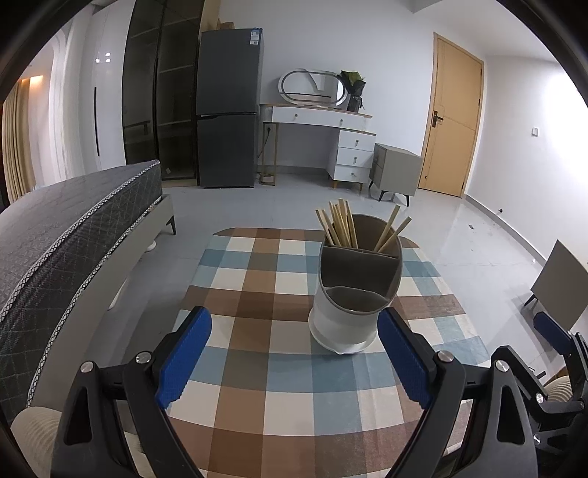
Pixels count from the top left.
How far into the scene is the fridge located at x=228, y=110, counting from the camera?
4.7 feet
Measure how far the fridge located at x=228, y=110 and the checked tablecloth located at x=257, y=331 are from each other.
5.5 feet
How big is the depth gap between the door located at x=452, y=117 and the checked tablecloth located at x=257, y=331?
5.1 feet
